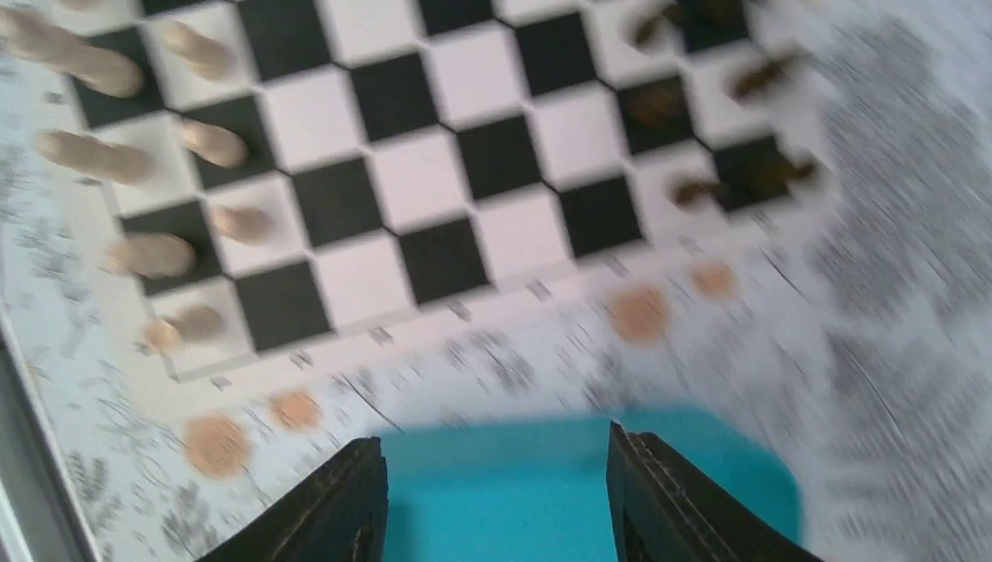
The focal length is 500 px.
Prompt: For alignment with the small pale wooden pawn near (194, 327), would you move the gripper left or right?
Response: left

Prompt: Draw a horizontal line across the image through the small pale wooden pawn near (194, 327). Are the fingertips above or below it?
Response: below

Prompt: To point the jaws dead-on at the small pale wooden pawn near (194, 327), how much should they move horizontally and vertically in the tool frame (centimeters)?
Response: left: 13.4 centimeters, down: 3.5 centimeters

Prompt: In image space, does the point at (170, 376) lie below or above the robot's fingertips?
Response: above

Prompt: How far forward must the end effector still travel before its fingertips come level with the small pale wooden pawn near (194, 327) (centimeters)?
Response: 10.9 centimeters

